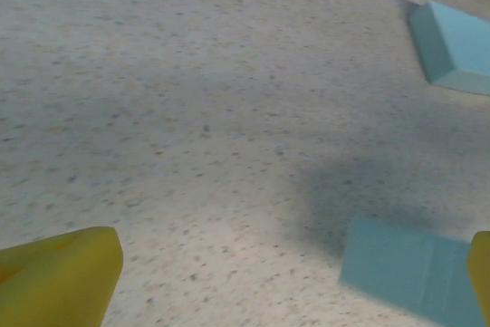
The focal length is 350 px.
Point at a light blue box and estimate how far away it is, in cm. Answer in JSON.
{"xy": [463, 50], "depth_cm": 44.6}
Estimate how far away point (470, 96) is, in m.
0.49
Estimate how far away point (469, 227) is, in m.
0.38
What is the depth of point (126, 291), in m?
0.20
